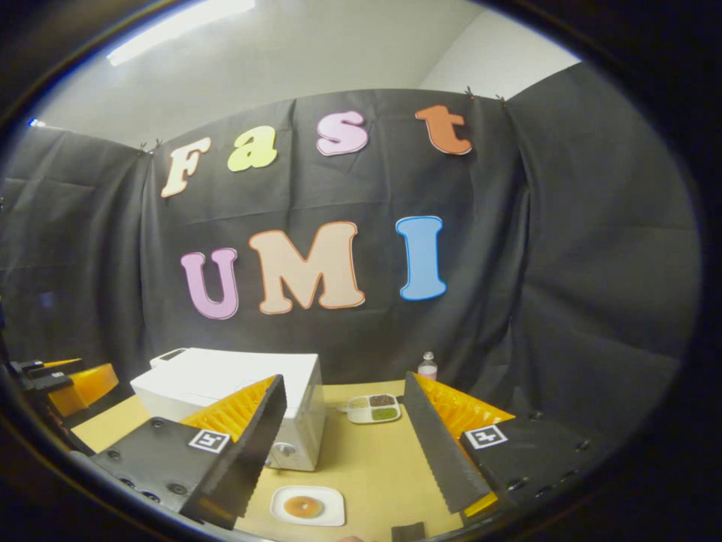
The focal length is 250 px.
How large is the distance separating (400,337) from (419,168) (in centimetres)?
66.0

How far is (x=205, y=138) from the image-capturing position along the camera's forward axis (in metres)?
0.73

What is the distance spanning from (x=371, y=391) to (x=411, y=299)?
38.7 centimetres

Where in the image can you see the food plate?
[307, 505]

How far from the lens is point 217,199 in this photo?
75.8 cm

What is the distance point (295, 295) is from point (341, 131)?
0.70 m

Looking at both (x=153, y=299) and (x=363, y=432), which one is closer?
(x=363, y=432)

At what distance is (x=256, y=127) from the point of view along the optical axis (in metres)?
0.74

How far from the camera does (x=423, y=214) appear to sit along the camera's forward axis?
75.7 centimetres

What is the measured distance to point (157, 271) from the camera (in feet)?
2.52

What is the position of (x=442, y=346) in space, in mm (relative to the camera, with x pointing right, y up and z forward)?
(295, -302, 788)

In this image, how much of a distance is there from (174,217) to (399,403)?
3.831 ft

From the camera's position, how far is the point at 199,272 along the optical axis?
780 millimetres

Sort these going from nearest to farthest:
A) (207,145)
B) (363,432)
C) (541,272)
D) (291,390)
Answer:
1. (291,390)
2. (363,432)
3. (541,272)
4. (207,145)

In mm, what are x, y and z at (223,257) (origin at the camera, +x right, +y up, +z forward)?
(-494, 60, 770)

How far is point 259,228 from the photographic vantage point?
76.7 cm

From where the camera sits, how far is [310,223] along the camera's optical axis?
0.77 metres

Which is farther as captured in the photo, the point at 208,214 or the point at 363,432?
the point at 208,214
